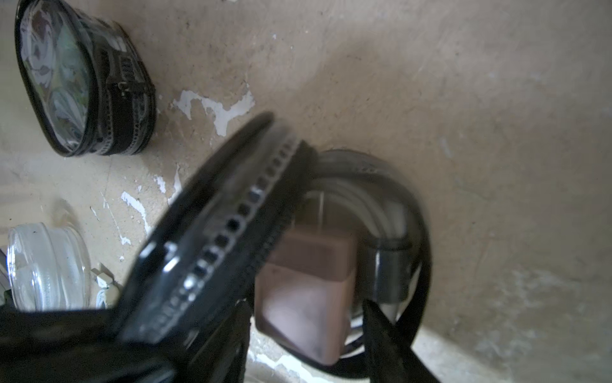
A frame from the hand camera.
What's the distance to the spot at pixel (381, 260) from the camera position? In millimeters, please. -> 85 mm.
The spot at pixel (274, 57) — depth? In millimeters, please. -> 113 mm.
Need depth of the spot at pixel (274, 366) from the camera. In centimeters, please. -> 14.1 cm.
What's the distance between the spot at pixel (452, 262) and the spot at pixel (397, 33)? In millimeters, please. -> 93 mm.
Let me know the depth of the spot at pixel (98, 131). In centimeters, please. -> 13.3 cm.
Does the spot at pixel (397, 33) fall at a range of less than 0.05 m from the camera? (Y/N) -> N.
